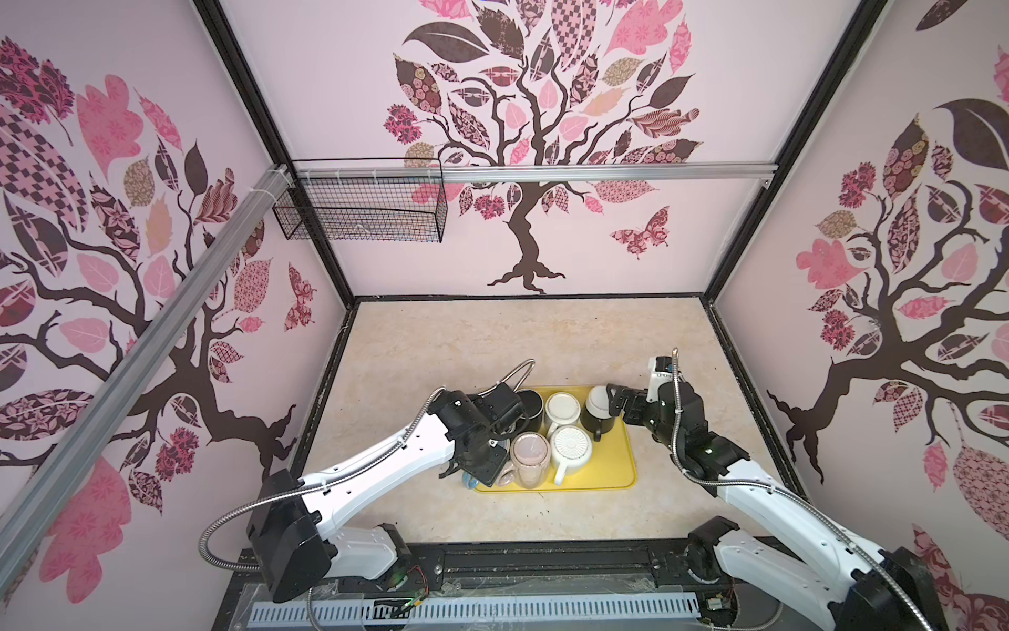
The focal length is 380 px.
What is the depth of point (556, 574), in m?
0.747
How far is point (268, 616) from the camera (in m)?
0.708
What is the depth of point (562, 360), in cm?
108.6
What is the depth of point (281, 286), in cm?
87.2
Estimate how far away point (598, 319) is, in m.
1.185
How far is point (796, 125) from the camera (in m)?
0.867
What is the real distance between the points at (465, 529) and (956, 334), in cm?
91.2
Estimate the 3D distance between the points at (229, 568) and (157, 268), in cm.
46.9
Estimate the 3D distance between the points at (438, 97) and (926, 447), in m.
1.116
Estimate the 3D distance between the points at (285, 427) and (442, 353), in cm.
42.8
